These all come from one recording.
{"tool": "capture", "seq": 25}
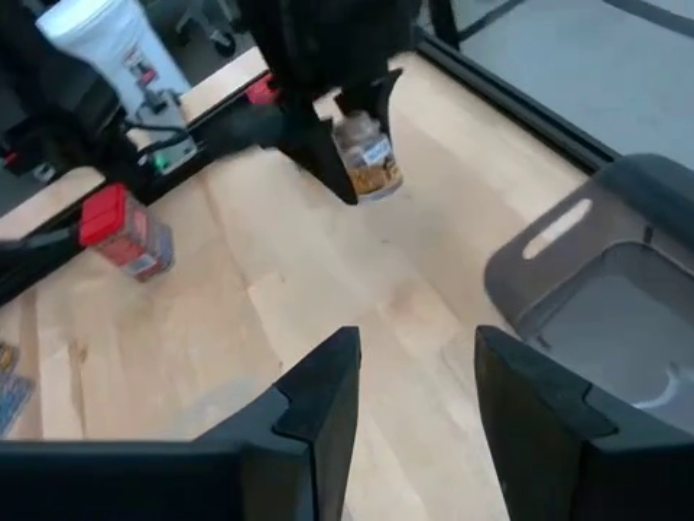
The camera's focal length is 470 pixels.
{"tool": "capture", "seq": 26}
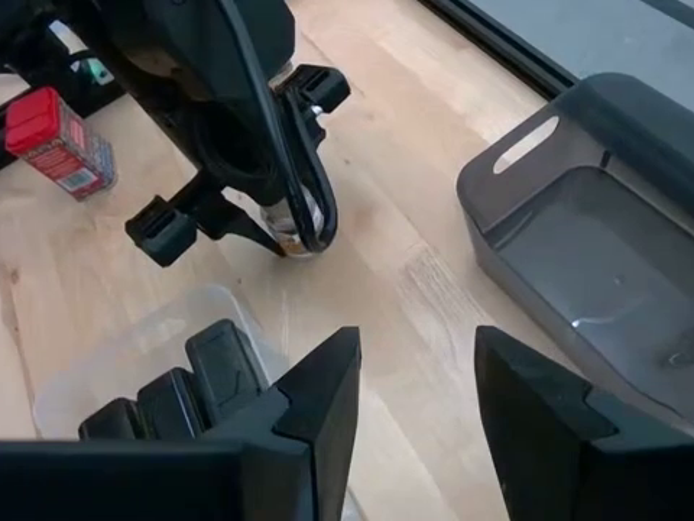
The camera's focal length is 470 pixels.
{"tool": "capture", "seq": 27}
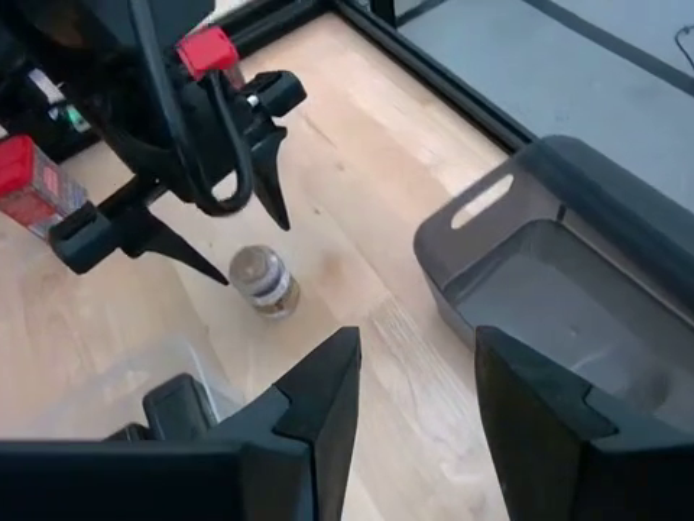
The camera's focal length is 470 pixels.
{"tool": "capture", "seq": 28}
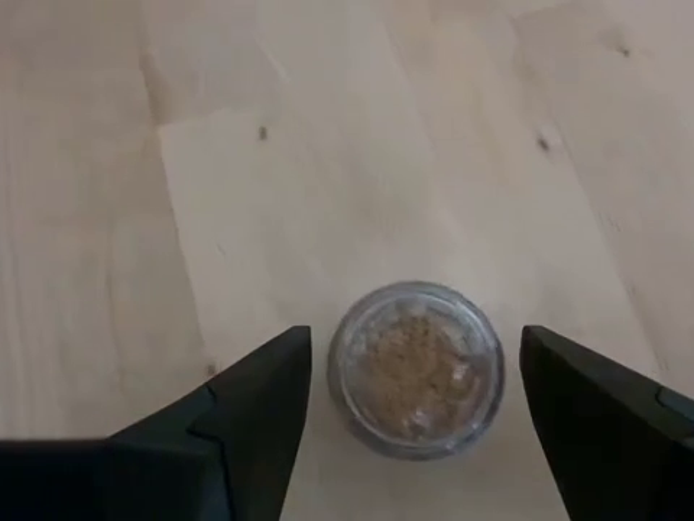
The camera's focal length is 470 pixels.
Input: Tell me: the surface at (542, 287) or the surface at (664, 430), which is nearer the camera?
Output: the surface at (664, 430)
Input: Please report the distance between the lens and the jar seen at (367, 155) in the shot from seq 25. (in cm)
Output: 33.0 centimeters
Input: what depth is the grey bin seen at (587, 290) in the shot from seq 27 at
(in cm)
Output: 33.0 centimeters
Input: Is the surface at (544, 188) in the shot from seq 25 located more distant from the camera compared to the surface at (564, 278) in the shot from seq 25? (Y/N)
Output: Y
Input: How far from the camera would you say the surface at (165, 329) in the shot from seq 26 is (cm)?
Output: 38.3 centimeters
